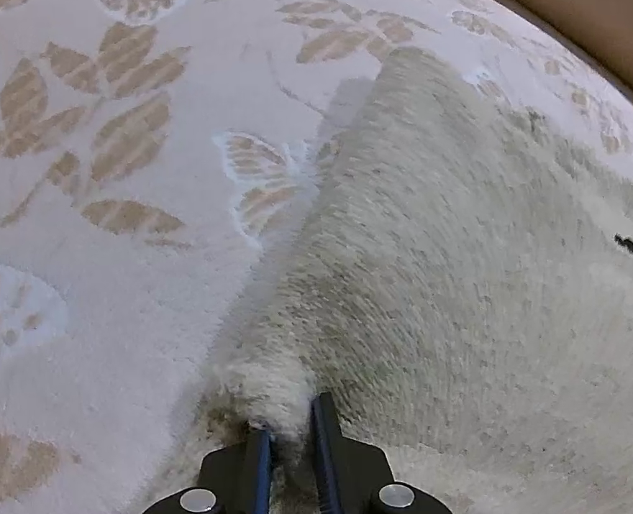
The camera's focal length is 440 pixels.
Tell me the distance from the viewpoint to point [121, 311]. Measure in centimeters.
11.7
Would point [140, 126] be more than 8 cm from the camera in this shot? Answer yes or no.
Yes.
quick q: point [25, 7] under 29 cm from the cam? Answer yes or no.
Yes.
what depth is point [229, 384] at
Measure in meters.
0.106
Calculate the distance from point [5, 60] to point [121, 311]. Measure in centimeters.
14.4
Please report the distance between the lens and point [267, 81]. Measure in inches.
7.5
